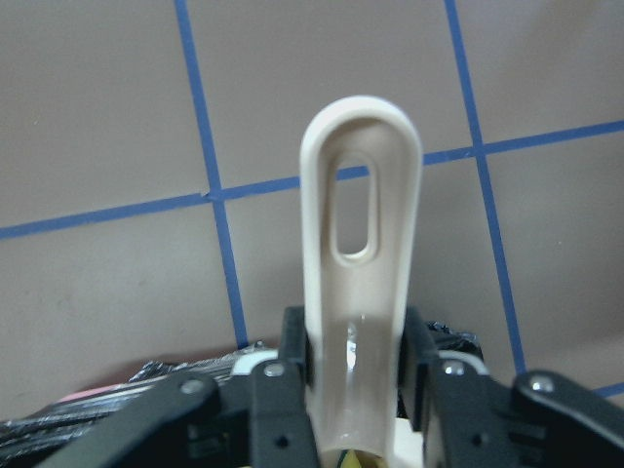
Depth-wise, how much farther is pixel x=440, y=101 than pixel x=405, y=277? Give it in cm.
26.8 cm
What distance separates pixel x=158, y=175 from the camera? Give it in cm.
37.8 cm
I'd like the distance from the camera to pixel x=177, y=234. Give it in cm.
37.5 cm
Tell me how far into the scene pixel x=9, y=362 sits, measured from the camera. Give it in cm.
35.4 cm
